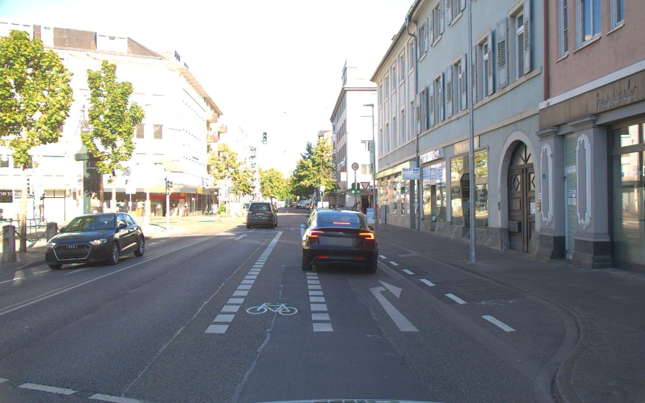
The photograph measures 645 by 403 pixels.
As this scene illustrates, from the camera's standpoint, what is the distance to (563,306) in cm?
810

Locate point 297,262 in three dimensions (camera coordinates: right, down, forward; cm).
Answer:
(-87, 174, 1554)

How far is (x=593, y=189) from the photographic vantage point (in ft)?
39.8

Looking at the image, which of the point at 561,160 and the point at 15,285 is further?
the point at 561,160

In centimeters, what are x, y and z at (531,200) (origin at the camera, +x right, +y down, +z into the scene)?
(607, 6, 1615)

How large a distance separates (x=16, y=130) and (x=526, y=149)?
1721 centimetres

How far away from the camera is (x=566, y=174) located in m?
13.8

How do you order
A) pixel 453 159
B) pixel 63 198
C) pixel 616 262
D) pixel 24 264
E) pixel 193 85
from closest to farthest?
pixel 616 262, pixel 24 264, pixel 453 159, pixel 63 198, pixel 193 85

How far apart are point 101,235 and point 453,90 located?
14.9 metres

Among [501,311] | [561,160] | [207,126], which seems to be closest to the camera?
[501,311]

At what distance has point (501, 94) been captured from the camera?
1753 cm

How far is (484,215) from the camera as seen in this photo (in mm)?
21703

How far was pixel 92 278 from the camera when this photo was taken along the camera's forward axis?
12.5 m

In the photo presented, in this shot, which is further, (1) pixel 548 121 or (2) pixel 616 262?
(1) pixel 548 121

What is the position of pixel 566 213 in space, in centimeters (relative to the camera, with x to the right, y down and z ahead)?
(606, 36, 1378)

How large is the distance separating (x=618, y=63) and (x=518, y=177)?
613 cm

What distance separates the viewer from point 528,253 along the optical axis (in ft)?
51.8

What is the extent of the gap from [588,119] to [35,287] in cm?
1260

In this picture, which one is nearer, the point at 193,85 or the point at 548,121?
the point at 548,121

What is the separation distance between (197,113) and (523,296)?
220ft

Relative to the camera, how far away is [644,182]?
1137 centimetres

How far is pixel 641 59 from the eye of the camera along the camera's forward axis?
10.3 metres

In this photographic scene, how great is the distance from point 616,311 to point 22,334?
7828 mm
